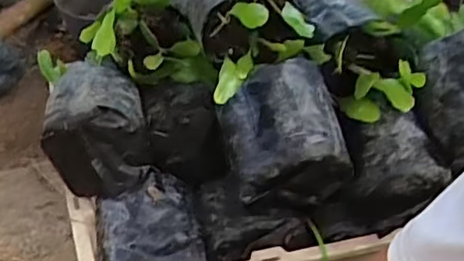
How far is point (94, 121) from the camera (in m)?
0.540
